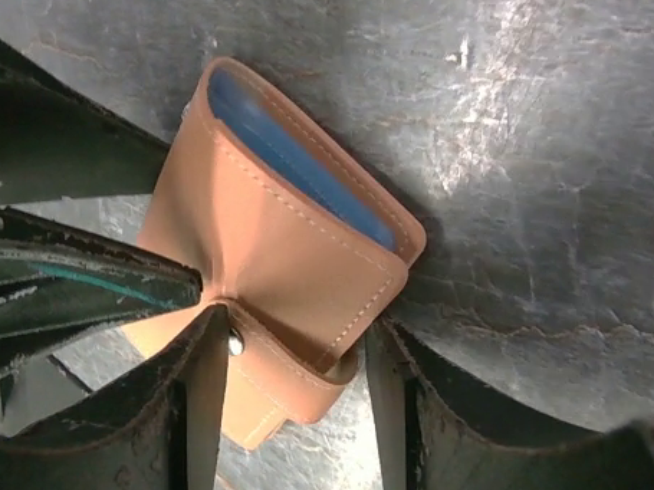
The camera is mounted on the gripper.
**What's the range from the camera to the spot at pixel (568, 391) (cm)? Digits only.**
12.9

**distance camera the spot at pixel (332, 298)
I need it in cm. Digits only.**
13.6

**Which lies at the greater depth: the spot at pixel (16, 196) or the spot at pixel (0, 321)?**
spot at pixel (16, 196)

**In terms of depth, which comes first from the camera: the spot at pixel (332, 267) or the spot at pixel (118, 30)?**
spot at pixel (332, 267)

**For this image, determine the depth of the spot at pixel (312, 247). I need it in cm. Digits only.**
13.3

